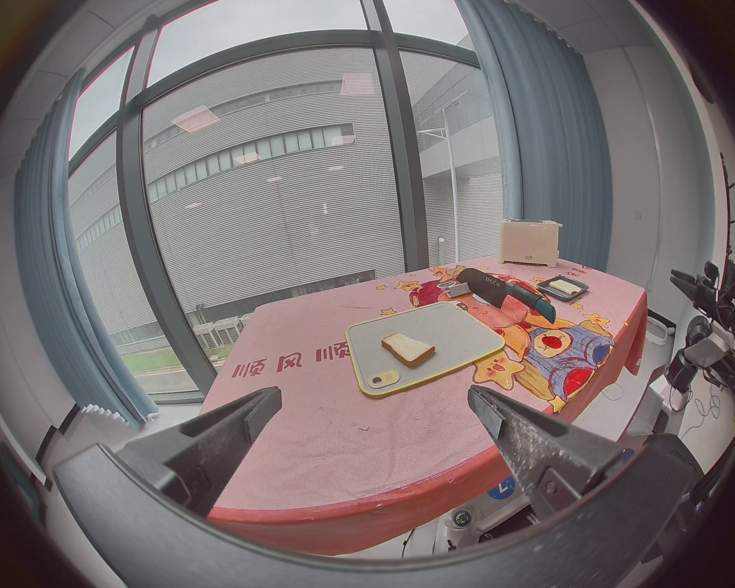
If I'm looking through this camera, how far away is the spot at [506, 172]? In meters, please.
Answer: 0.925
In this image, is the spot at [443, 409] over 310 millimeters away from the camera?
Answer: Nope.
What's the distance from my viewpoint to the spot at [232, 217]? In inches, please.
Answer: 33.2
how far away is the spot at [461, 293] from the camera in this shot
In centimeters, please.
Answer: 50.2
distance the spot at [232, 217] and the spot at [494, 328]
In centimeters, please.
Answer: 111.7
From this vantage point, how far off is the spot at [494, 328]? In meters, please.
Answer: 0.349
